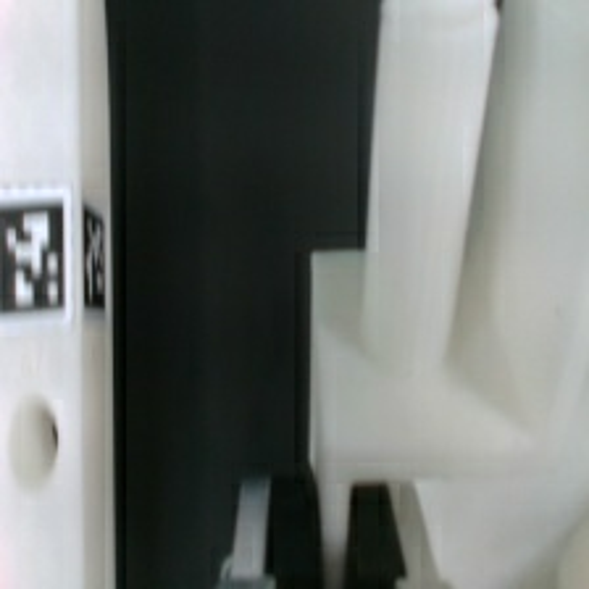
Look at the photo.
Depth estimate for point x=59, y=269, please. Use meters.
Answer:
0.135 meters
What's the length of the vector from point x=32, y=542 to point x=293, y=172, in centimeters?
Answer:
11.8 centimeters
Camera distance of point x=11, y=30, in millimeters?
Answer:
135 millimeters
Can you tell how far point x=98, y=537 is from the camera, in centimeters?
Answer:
14.3 centimeters
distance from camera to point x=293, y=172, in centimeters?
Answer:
17.5 centimeters
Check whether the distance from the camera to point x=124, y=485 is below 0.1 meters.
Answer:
no
